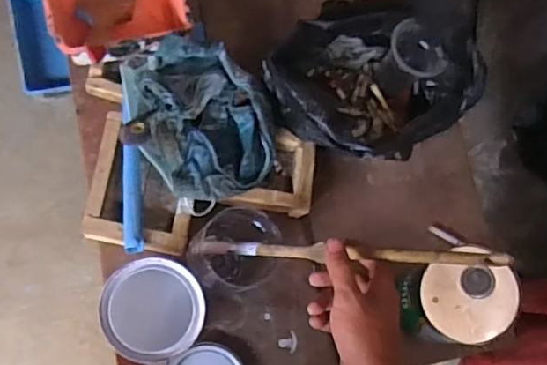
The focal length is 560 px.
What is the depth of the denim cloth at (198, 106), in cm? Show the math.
Opposite edges: (196, 31), (196, 200)
Physical span parallel to the image plane ≈ 20.0 cm
Apparent span = 200 - 31 = 169 px
Distance = focal length * physical span / apparent span = 560 * 20.0 / 169 = 66.3 cm
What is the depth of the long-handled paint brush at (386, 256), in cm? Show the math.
Opposite edges: (190, 252), (512, 258)
Physical span parallel to the image plane ≈ 31.3 cm
Apparent span = sqrt((512 - 190)^2 + (258 - 252)^2) = 322 px
Distance = focal length * physical span / apparent span = 560 * 31.3 / 322 = 54.4 cm
